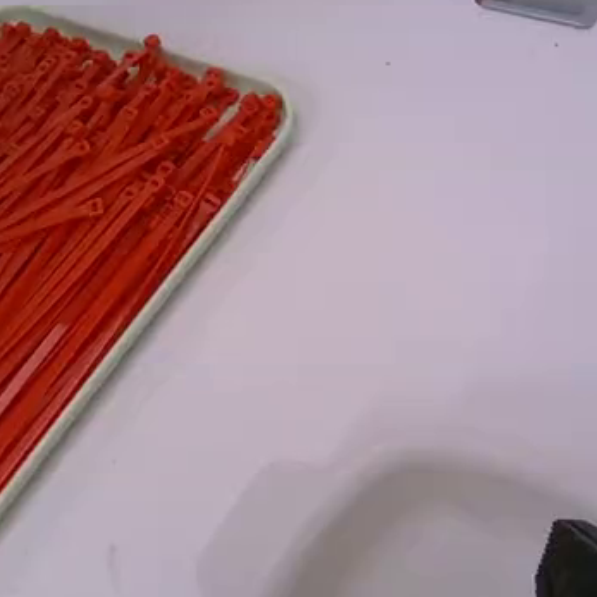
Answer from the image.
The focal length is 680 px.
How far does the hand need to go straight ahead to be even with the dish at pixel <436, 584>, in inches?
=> approx. 4.2 in
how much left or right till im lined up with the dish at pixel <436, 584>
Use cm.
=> right 7.9 cm
